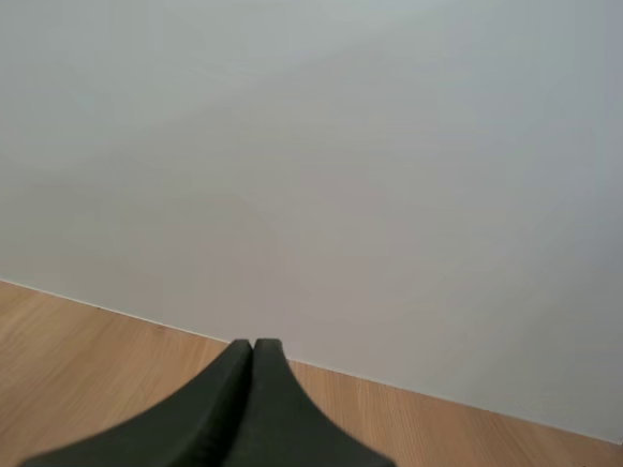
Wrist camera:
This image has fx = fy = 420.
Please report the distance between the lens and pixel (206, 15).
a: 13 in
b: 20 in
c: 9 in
a
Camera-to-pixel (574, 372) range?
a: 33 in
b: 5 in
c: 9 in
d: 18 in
d
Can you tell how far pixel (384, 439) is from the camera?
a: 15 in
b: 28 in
a
